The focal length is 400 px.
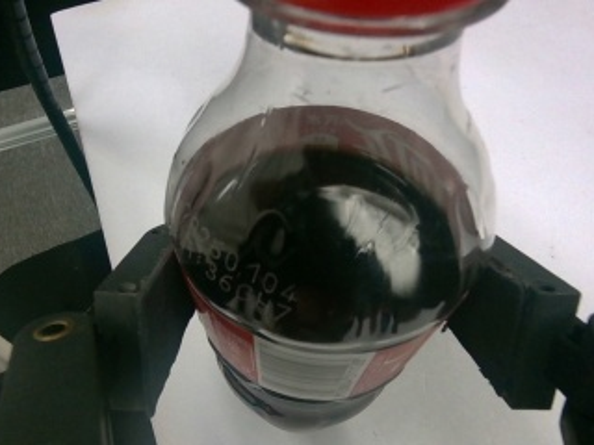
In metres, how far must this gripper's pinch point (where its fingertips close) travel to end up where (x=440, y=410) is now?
0.112

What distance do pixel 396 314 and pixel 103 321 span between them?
1.96 inches

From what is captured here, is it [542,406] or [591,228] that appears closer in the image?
[542,406]

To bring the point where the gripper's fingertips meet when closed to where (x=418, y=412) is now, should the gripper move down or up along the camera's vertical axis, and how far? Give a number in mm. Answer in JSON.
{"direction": "down", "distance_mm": 75}

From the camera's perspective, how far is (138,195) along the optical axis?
239 mm

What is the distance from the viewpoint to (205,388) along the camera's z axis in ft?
0.588

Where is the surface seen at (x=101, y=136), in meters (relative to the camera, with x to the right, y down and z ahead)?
(-0.133, -0.059, 0.268)

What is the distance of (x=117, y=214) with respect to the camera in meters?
0.232

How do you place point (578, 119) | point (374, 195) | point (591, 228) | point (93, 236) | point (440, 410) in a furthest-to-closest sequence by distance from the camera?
point (93, 236)
point (578, 119)
point (591, 228)
point (440, 410)
point (374, 195)

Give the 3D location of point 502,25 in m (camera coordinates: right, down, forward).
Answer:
(0.170, -0.164, 0.341)

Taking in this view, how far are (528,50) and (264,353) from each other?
0.346 meters

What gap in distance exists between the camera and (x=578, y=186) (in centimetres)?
24.4

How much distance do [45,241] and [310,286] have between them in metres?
0.948

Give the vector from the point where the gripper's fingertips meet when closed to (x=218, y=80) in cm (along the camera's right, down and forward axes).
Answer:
(-6.3, -11.3, 18.7)

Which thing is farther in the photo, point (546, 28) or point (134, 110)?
point (546, 28)

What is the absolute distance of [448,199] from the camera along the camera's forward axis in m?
0.073

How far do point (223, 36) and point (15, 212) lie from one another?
811 millimetres

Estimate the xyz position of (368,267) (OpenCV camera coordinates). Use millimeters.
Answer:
(12, 7, 67)

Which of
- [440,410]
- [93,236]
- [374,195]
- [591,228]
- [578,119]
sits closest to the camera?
[374,195]

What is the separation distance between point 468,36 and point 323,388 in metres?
0.339

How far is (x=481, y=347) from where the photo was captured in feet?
0.281

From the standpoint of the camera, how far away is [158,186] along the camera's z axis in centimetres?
24.4

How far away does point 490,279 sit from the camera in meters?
0.083

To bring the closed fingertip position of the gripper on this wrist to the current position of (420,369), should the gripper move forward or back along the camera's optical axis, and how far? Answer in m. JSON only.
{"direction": "forward", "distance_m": 0.071}

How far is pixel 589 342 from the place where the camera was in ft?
0.216

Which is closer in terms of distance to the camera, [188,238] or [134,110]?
[188,238]

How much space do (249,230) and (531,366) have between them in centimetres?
5.7
